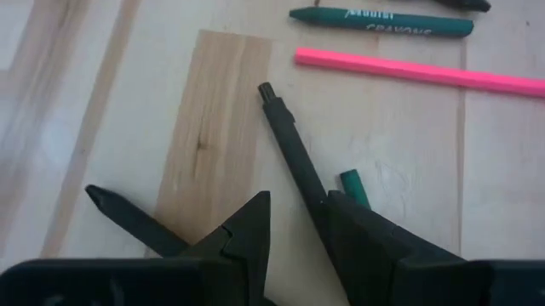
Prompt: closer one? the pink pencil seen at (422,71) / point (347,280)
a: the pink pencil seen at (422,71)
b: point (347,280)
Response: b

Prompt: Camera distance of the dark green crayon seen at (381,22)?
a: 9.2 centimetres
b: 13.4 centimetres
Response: b

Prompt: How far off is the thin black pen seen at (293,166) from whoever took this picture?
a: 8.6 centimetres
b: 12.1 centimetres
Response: b

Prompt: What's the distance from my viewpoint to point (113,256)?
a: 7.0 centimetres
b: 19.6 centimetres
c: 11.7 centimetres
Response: c

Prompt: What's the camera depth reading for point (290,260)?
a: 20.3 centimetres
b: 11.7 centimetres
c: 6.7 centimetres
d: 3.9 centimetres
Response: b

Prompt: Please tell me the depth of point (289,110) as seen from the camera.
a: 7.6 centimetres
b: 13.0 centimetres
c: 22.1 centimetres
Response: b

